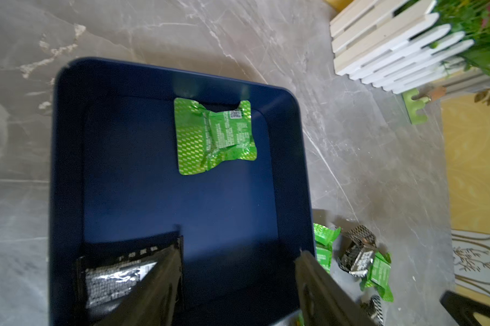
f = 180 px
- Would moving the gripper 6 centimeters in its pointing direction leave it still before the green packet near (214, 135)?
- yep
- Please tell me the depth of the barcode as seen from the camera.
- roughly 19.4 centimeters
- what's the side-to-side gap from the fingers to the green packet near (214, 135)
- 2.0 centimeters left
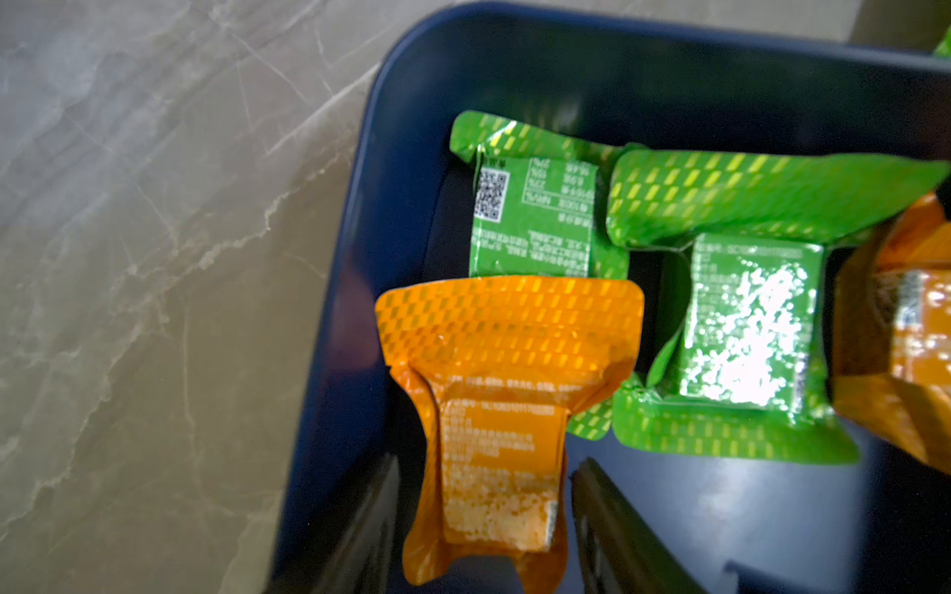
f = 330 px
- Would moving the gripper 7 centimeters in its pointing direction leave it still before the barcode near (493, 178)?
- nope
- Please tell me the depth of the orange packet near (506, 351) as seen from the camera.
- roughly 8.5 centimeters
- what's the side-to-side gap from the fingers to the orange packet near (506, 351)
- 0.7 centimeters right
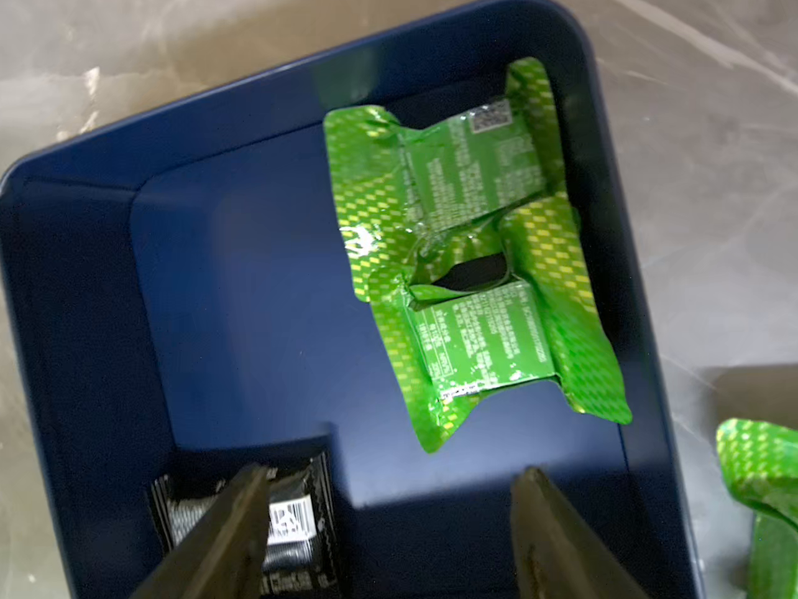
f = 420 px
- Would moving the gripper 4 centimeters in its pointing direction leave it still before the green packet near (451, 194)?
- yep
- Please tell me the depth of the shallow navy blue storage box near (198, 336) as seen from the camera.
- roughly 18.6 centimeters
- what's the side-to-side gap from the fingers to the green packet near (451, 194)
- 2.4 centimeters right
